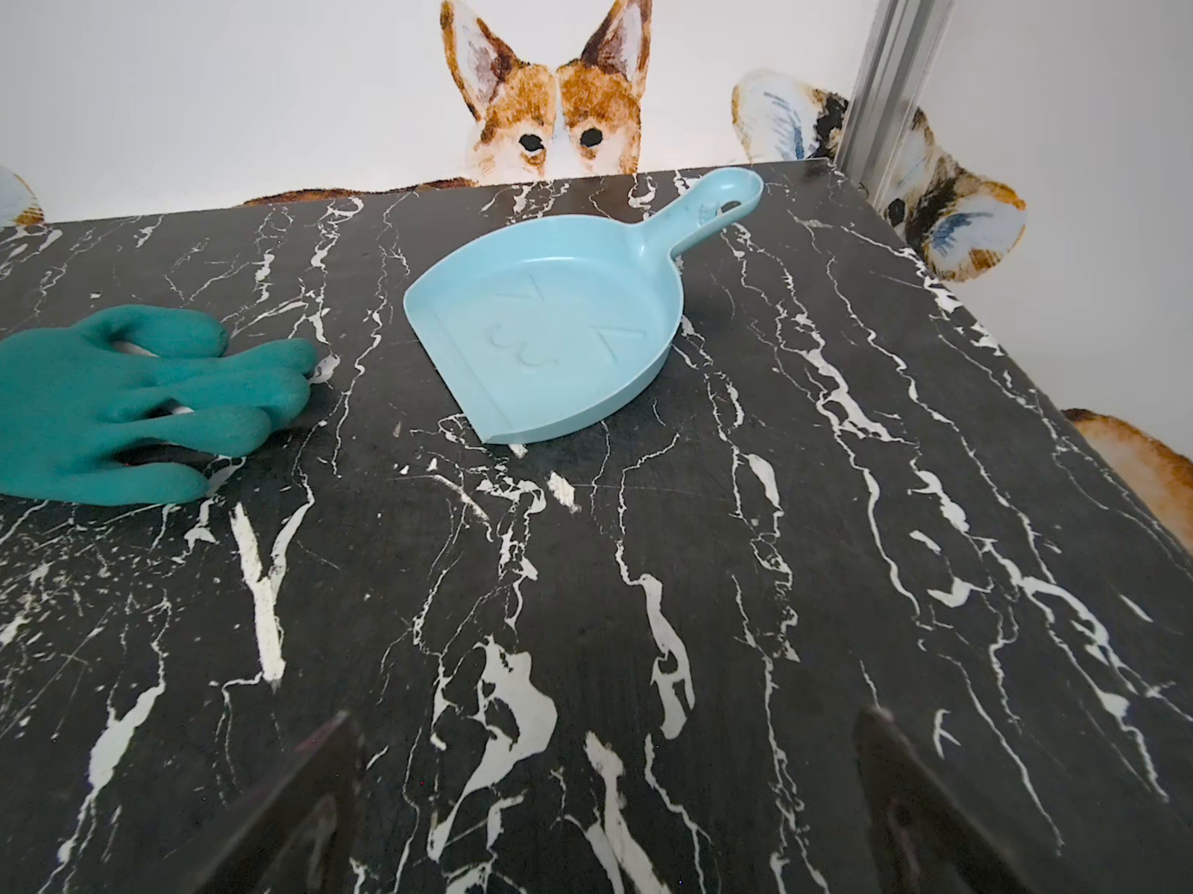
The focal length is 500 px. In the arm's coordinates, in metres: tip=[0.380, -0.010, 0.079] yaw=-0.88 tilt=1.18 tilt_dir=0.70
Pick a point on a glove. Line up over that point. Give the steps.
Glove: at (55, 401)
Where the gripper would land: (620, 804)
Gap right in the picture ≈ -0.246 m
Gap up in the picture ≈ 0.132 m
Picture right, in the arm's axes = (cos(yaw), sin(yaw)) = (cos(-0.88), sin(-0.88)) = (0.637, -0.771)
Picture up, in the arm's axes = (-sin(yaw), cos(yaw)) = (0.771, 0.637)
Move = gap right × picture right + gap up × picture up = -0.246 × (0.637, -0.771) + 0.132 × (0.771, 0.637) = (-0.055, 0.274) m
Target = tip + move = (0.380, -0.010) + (-0.055, 0.274) = (0.325, 0.264) m
Distance to move = √((-0.055)² + 0.274²) = 0.279 m
Lined up before moving (within 0.02 m)? 0.279 ≥ 0.02, so no
